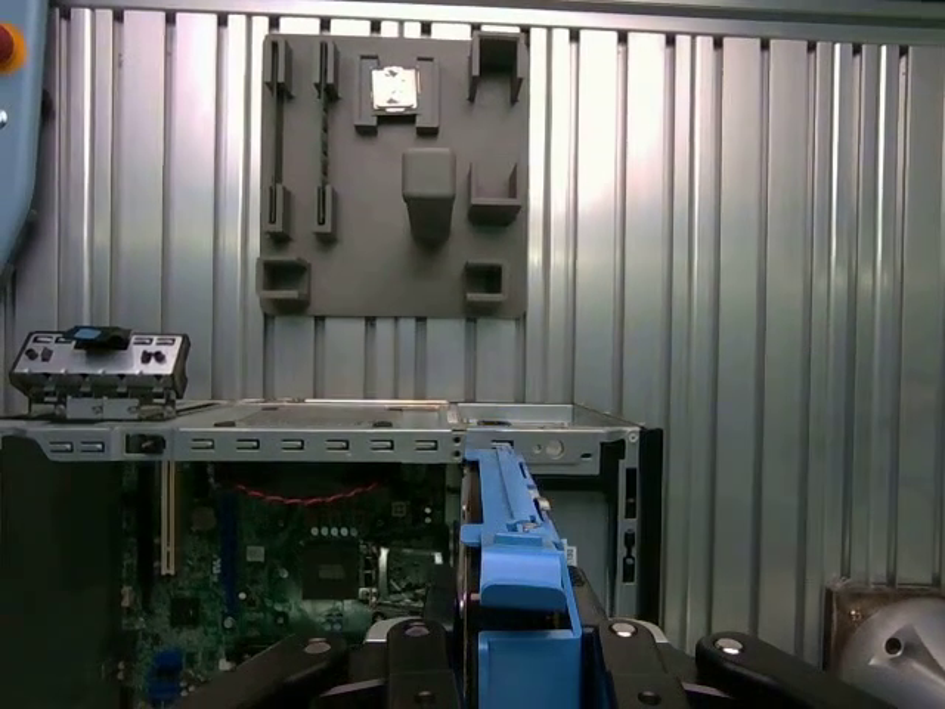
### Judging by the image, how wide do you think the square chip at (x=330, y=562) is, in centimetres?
Approx. 4.4 centimetres.

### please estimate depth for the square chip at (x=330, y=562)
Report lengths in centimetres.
Approx. 44.3 centimetres.

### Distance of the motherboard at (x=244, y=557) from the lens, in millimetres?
Approx. 440 millimetres.

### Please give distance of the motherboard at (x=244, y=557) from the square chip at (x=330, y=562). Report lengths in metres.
Approx. 0.065 metres.

